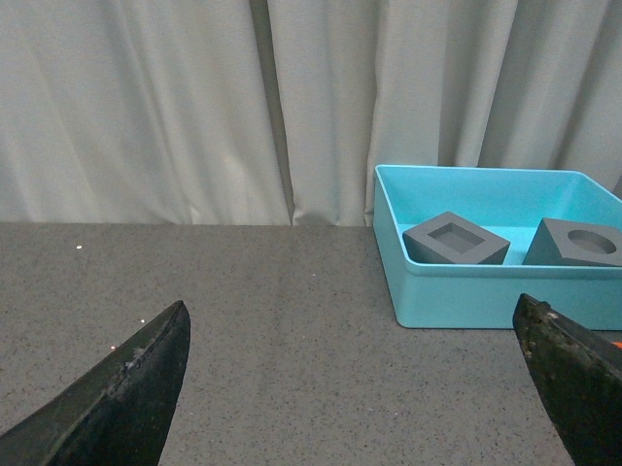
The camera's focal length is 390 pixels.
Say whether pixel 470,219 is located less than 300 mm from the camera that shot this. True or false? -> false
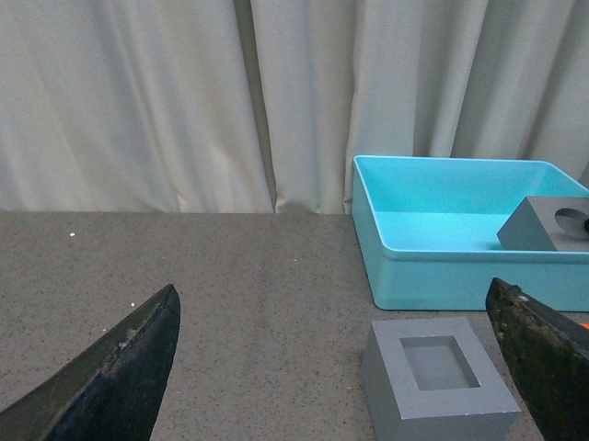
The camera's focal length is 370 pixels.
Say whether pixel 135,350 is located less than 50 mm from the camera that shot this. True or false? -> false
